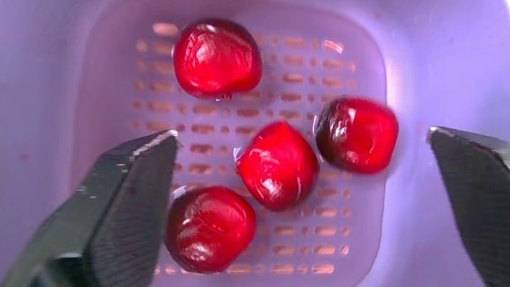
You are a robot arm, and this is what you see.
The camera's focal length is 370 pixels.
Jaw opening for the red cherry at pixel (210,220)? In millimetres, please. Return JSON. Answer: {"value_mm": 31}
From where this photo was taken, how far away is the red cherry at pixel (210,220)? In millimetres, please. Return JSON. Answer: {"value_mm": 129}
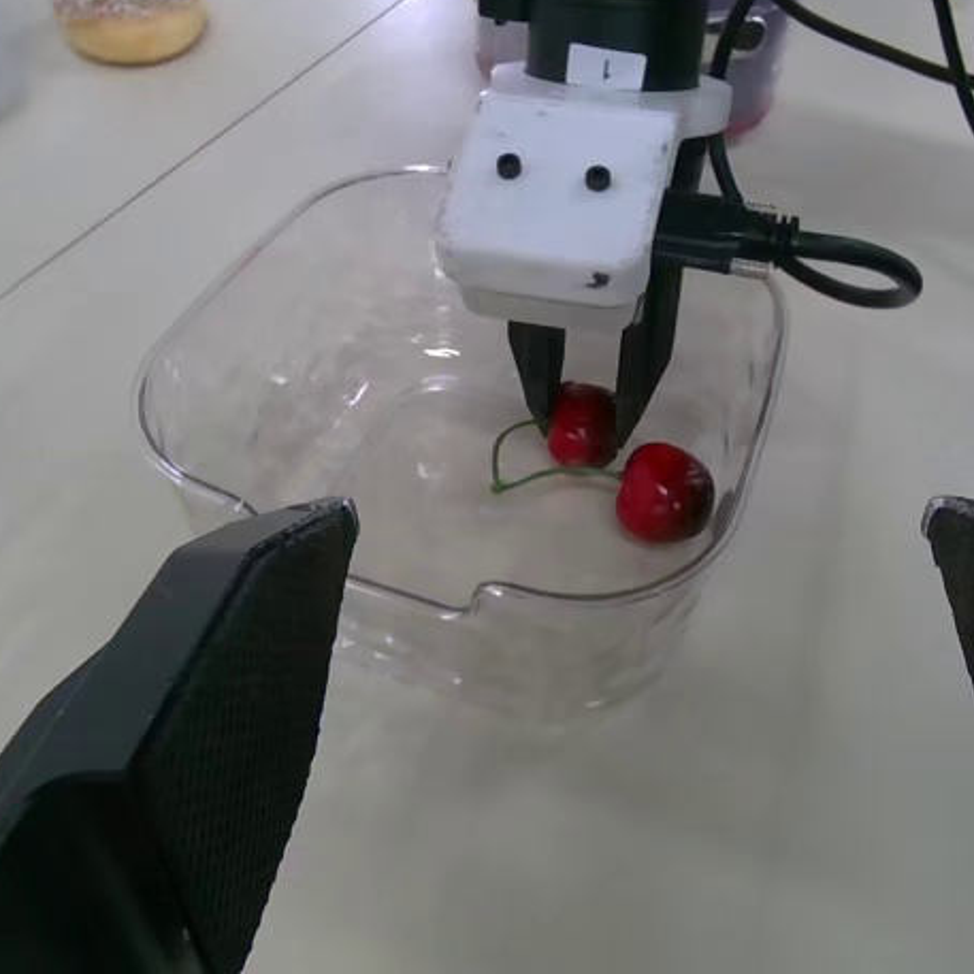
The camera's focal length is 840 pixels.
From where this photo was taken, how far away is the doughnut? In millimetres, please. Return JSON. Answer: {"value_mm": 448}
